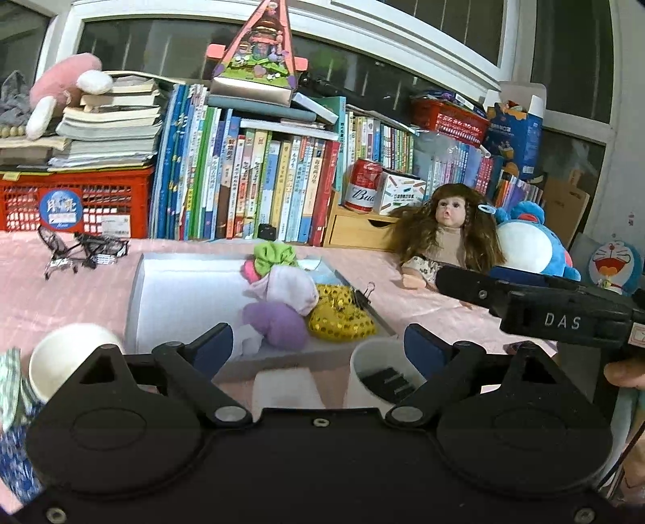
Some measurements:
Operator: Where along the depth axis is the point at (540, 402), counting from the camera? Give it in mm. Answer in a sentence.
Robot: The point at (540, 402) sits 52 mm from the camera.
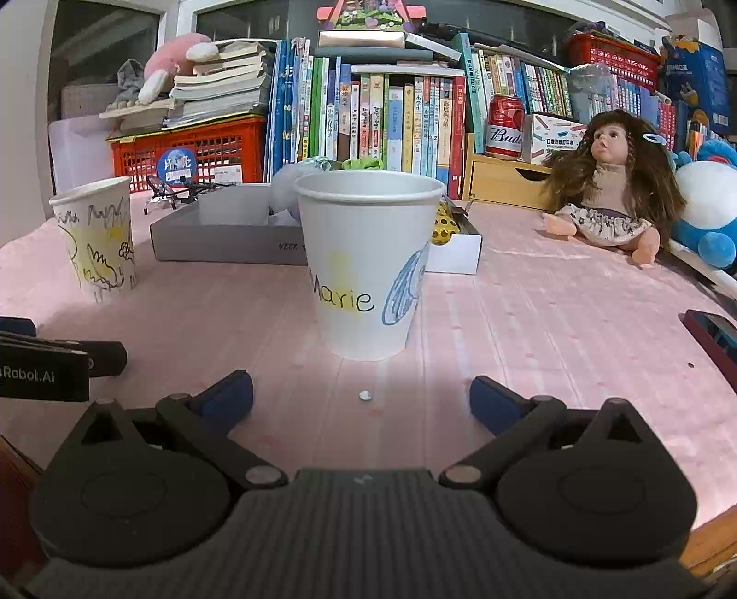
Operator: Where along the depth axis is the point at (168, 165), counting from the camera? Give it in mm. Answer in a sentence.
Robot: The point at (168, 165) sits 587 mm from the camera.
